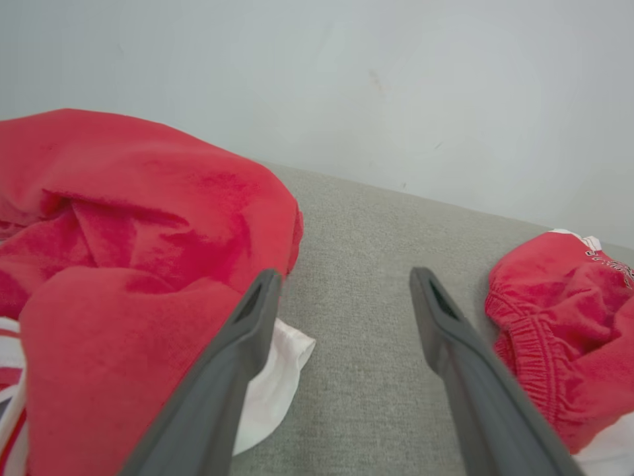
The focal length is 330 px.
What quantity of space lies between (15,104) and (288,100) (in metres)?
0.43

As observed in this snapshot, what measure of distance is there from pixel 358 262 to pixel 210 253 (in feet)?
0.36

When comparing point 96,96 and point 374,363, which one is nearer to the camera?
point 374,363

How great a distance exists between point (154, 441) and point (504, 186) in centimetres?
75.9

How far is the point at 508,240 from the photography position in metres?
0.33

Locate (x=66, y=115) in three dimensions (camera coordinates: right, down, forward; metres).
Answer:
(-0.142, -0.069, 0.185)

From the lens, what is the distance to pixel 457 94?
0.55m

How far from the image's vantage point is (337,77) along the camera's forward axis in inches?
20.47

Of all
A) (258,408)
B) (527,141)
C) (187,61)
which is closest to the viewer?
(258,408)

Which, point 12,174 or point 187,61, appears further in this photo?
point 187,61

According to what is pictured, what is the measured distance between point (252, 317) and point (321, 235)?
16.3 centimetres

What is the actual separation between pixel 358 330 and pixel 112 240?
0.13 meters

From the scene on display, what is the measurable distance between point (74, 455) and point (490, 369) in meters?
0.10

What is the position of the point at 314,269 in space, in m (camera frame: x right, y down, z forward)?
(-0.002, 0.021, 0.212)

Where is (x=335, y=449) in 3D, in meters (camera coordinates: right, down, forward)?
(0.008, 0.089, 0.136)

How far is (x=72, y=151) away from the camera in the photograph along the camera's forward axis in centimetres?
16.1

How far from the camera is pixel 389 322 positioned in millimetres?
192

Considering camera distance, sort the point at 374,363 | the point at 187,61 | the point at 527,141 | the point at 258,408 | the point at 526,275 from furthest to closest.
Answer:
the point at 527,141 → the point at 187,61 → the point at 526,275 → the point at 374,363 → the point at 258,408

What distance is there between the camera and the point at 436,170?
0.64 m

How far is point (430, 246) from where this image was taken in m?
0.27

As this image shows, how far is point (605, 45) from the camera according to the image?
496 mm

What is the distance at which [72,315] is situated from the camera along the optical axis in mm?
98

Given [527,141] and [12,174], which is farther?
[527,141]
